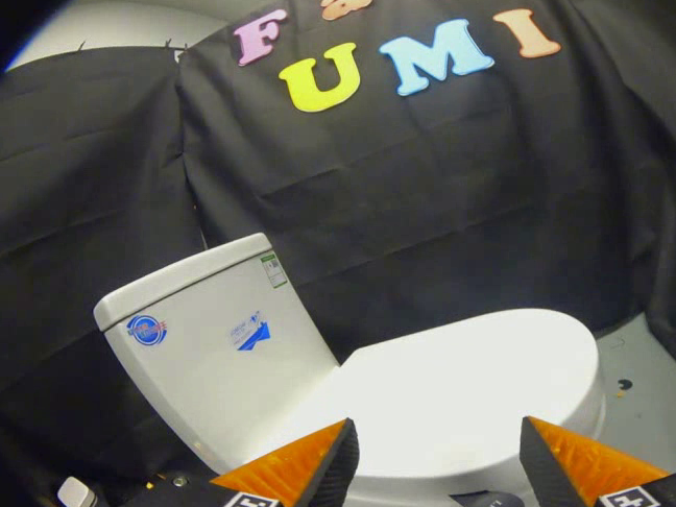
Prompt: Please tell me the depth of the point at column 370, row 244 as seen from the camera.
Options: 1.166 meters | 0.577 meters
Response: 1.166 meters

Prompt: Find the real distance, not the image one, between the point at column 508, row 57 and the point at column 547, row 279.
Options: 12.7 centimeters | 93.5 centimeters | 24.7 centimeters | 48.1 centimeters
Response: 93.5 centimeters

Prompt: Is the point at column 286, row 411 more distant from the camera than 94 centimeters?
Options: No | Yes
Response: No

